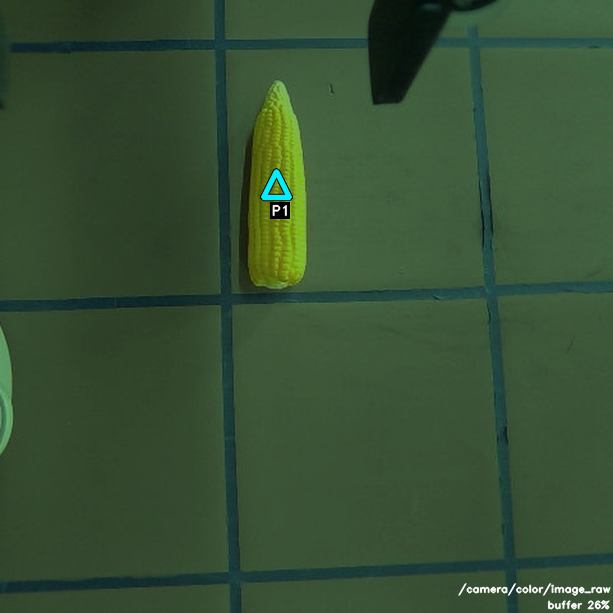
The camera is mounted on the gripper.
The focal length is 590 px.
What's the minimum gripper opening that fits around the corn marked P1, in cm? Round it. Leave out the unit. 5
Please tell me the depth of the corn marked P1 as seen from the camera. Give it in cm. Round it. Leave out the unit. 49
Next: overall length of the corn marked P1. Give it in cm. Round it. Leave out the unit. 18
